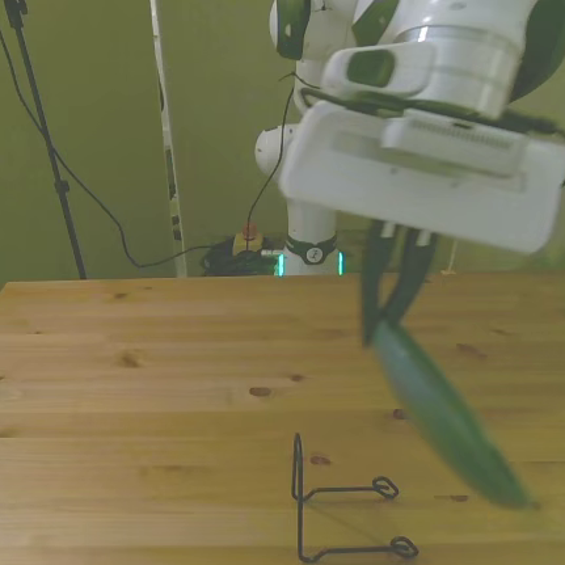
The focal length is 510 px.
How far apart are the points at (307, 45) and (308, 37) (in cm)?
1.2
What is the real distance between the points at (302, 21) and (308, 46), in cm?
3.7
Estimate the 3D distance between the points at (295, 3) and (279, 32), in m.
0.043
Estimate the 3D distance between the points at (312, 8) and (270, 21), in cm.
6.9
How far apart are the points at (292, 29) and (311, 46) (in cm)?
3.8
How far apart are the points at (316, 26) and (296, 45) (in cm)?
3.7
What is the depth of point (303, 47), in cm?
76.1
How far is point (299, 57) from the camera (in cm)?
78.3
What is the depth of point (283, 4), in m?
0.729
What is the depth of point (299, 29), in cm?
73.6
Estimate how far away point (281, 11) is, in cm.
73.4
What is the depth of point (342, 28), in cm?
73.4
